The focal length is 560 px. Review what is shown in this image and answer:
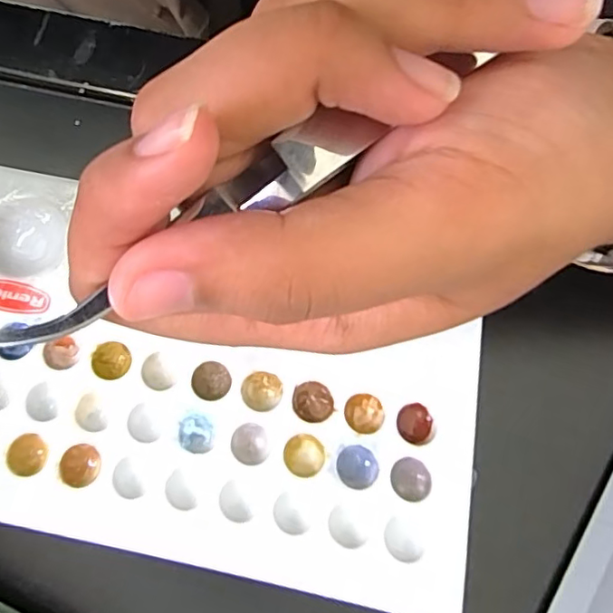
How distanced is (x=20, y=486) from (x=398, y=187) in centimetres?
11.9

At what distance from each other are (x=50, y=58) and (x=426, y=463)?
0.577ft

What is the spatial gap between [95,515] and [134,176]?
0.328 ft

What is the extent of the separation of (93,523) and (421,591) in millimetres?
79

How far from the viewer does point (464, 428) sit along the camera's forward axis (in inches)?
6.10

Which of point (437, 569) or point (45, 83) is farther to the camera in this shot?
point (45, 83)

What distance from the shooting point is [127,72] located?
182 mm

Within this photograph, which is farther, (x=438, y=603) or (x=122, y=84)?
(x=122, y=84)

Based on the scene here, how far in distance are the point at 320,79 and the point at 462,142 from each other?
24mm

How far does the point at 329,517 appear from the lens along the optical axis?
0.146m

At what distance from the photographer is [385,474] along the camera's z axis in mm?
150

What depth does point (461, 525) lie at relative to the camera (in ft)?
0.485

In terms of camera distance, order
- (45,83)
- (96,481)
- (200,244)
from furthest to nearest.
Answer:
1. (45,83)
2. (96,481)
3. (200,244)

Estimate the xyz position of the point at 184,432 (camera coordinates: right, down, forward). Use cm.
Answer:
(-3.2, 3.2, 14.9)

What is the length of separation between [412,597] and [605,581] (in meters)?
0.046

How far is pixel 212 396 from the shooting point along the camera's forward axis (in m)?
0.152

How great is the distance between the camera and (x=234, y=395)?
151mm

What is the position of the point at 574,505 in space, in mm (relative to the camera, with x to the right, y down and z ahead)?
(75, 55, 177)

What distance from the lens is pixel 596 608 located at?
146 mm

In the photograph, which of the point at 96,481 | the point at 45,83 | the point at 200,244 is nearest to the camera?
the point at 200,244

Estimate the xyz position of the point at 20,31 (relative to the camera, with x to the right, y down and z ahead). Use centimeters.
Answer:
(-10.3, -9.9, 18.4)

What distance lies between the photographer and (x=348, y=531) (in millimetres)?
146

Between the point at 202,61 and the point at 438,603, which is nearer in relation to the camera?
the point at 202,61
